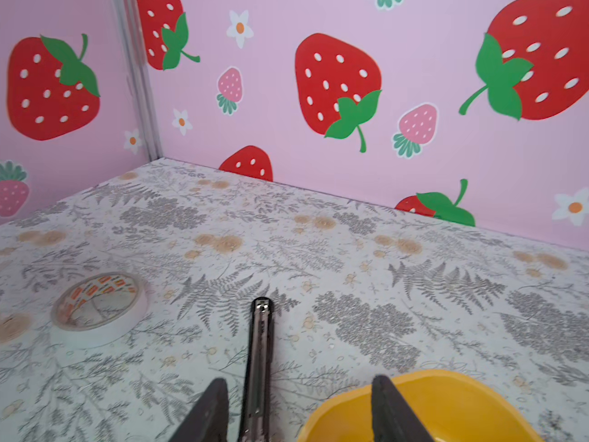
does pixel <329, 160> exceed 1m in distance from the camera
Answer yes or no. No.
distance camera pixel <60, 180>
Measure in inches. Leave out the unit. 25.6
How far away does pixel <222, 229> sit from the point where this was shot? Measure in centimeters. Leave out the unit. 52.2
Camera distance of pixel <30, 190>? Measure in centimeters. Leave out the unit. 60.5
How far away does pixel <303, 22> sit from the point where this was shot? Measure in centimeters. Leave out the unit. 56.8
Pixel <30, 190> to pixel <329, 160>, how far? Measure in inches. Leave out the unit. 23.5
